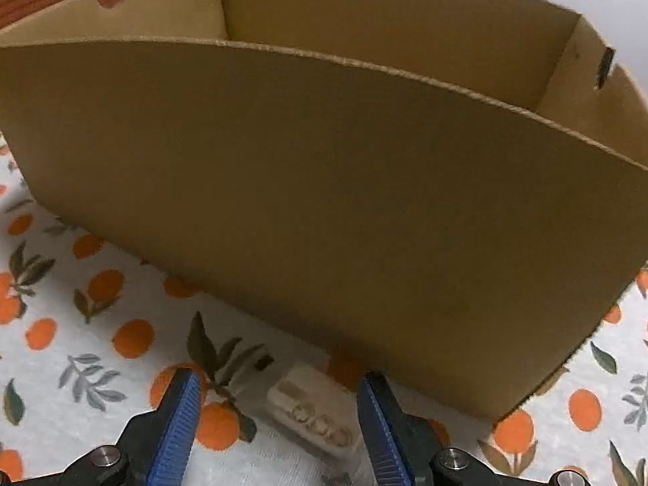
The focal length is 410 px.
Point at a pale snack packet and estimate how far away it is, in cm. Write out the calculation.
Position in the image: (313, 421)
Opposite edges: (307, 442), (346, 387)
Span in pixels = √((346 - 307)² + (442 - 387)²) = 67 px
True span ≈ 2.4 cm
Distance from the camera = focal length · true span / span in pixels = 410 · 2.4 / 67 = 14.7 cm
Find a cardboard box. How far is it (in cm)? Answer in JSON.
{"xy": [323, 205], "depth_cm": 10.7}
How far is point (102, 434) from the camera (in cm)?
14.6
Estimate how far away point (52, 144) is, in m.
0.167
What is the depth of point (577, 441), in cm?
13.0
